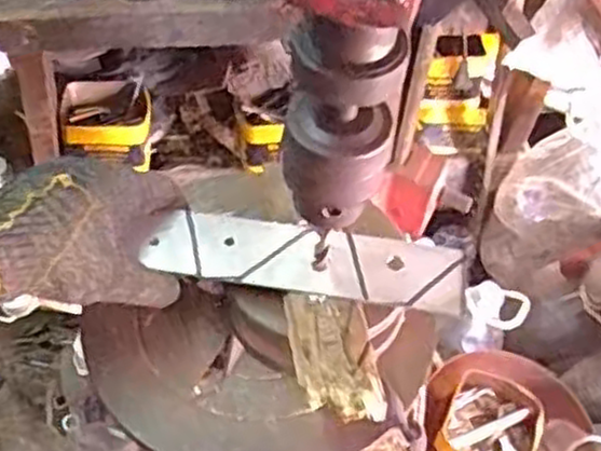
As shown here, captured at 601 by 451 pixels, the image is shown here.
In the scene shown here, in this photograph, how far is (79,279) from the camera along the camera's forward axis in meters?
0.478

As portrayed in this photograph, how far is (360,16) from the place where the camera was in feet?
1.106

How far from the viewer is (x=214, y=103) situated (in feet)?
3.931

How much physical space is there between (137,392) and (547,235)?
878 millimetres

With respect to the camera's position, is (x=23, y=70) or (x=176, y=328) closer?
(x=176, y=328)

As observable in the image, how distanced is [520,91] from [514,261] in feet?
0.958

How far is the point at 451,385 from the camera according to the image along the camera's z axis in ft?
3.513

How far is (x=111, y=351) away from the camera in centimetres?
57.0

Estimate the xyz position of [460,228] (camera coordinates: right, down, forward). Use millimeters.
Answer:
(259, 4, 1353)

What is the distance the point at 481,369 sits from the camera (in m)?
1.066

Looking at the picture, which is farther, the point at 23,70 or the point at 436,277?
the point at 23,70

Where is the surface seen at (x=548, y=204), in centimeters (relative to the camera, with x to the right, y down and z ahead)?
(37.1, -3.1, 125.0)

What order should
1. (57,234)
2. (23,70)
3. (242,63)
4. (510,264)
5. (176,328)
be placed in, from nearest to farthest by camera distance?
1. (57,234)
2. (176,328)
3. (23,70)
4. (242,63)
5. (510,264)

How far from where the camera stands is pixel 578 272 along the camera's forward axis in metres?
1.190

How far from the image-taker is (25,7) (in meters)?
0.905

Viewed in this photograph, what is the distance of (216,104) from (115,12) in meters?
0.295

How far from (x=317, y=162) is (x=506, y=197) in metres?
0.905

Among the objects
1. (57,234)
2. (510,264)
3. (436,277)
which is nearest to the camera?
(57,234)

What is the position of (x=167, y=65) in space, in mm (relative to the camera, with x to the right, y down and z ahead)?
(-197, -237, 1222)

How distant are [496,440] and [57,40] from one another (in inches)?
27.90

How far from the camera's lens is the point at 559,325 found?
1.223 meters

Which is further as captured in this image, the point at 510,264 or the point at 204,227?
the point at 510,264

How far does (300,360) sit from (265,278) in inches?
2.36
